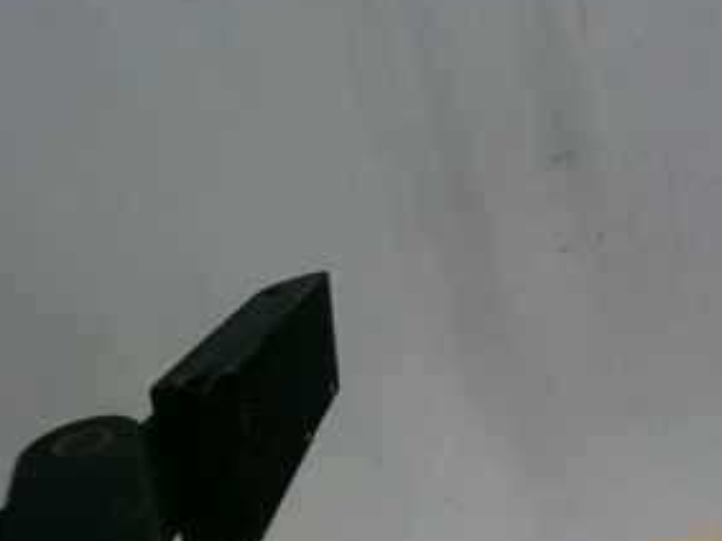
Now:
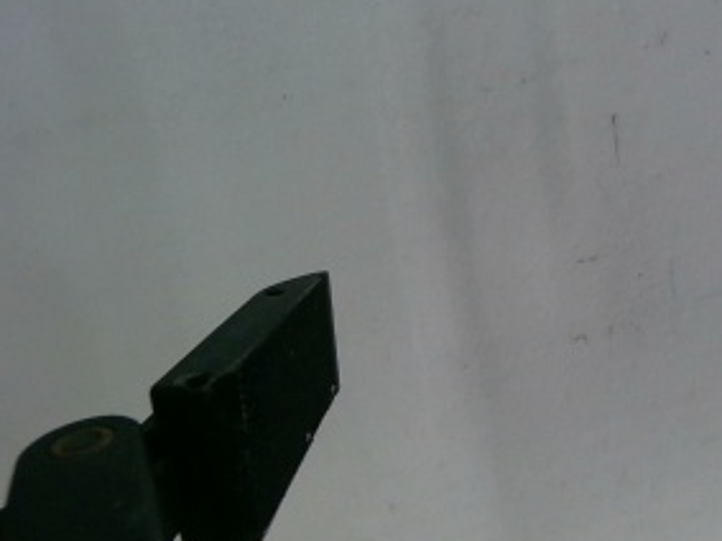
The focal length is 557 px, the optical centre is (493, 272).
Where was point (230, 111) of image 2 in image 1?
[125, 18]
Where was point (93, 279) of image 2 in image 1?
[8, 233]
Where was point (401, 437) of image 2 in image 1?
[377, 382]
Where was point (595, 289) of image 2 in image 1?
[577, 190]
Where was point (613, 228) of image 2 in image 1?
[590, 114]
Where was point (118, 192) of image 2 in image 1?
[16, 129]
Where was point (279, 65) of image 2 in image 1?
out of view
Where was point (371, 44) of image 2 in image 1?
out of view
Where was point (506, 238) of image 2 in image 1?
[465, 139]
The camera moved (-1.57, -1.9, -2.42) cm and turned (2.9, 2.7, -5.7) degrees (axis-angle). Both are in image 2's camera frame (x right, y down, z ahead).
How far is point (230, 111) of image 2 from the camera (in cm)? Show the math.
Same point in image 1: (125, 18)
Lens distortion: small
Corrected for the turn = (125, 18) rotated by (-2.9, -2.7, 5.7) degrees = (122, 7)
Parallax in x = 122 - 230 = -108 px
Pixels from centre = 122 - 493 = -371 px
Depth = (focal length × move right - pixels from centre × move ahead) / parallax = (557 × (-1.57) - (-371) × (-2.42)) / (-108) = (-874.49 - 897.82) / (-108) = -1772.31 / (-108) = 16.4 cm
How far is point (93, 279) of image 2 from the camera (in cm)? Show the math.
Same point in image 1: (8, 233)
Lens distortion: small
Corrected for the turn = (8, 233) rotated by (-2.9, -2.7, 5.7) degrees = (-32, 209)
Parallax in x = -32 - 93 = -125 px
Pixels from centre = -32 - 493 = -525 px
Depth = (focal length × move right - pixels from centre × move ahead) / parallax = (557 × (-1.57) - (-525) × (-2.42)) / (-125) = (-874.49 - 1270.5) / (-125) = -2144.99 / (-125) = 17.2 cm
